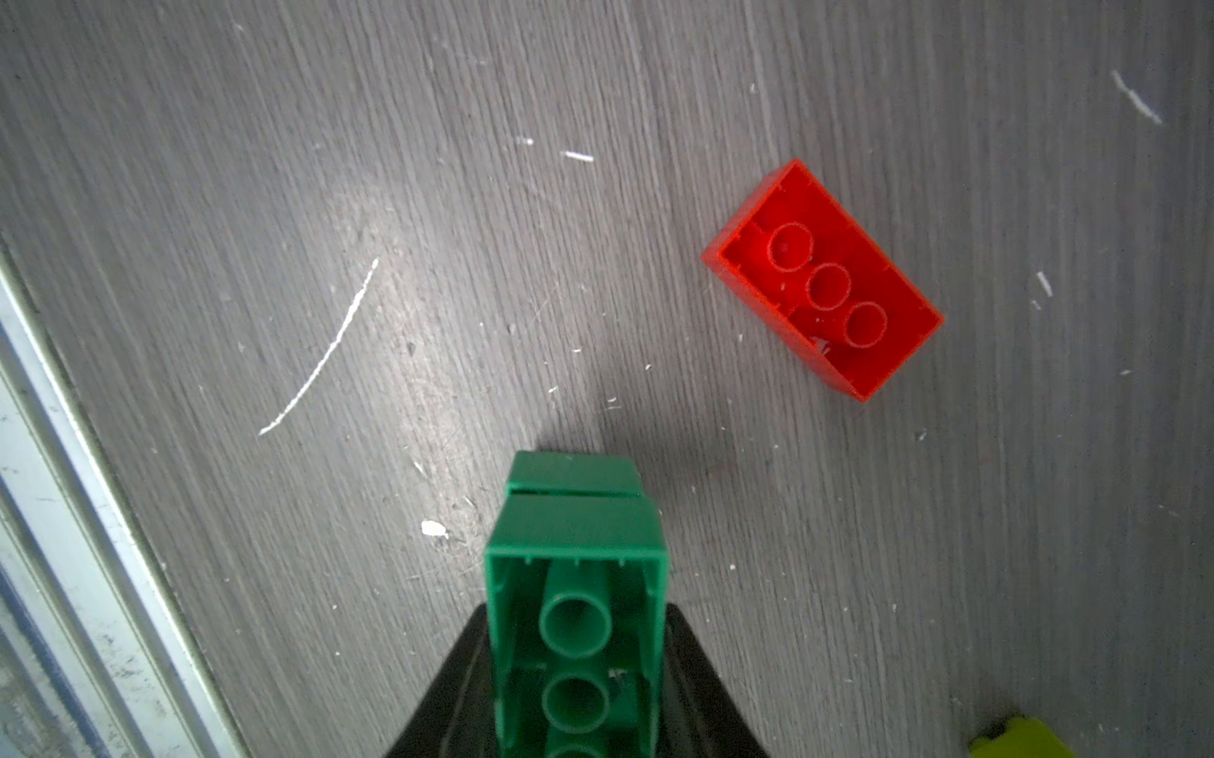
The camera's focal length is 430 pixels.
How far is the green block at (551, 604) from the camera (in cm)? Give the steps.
True size ≈ 3.1 cm
Endpoints: (487, 604), (664, 604)
Size in pixels = 664 − 487 = 177 px
Depth = focal length × true size ÷ size in pixels = 430 × 3.1 ÷ 177 = 7.5 cm
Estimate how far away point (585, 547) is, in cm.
7.3
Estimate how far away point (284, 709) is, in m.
0.188
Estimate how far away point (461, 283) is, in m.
0.147
